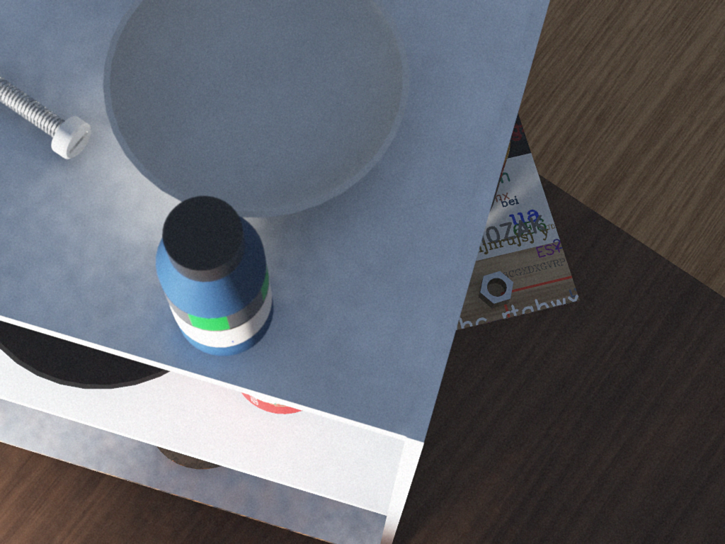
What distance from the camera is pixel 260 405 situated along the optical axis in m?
0.75

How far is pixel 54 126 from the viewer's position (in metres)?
0.56

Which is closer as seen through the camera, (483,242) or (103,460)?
(103,460)

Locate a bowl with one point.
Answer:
[256,97]

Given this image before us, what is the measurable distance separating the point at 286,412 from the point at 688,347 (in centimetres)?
42.3

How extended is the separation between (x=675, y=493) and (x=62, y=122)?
629 mm

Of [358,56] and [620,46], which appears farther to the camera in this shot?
[620,46]

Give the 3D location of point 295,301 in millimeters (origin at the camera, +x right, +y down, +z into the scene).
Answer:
(-30, 13, 548)

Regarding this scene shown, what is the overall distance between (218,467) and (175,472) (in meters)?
0.03

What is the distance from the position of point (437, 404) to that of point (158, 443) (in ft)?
1.03

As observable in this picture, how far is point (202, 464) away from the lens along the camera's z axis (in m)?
0.98

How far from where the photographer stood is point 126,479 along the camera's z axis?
98.0 cm

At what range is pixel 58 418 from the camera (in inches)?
39.00

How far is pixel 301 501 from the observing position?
0.97m

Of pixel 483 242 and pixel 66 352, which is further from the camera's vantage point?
pixel 483 242

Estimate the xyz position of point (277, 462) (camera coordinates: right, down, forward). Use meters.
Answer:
(-0.052, 0.117, 0.753)

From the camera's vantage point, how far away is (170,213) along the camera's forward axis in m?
0.46

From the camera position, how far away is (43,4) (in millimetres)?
596
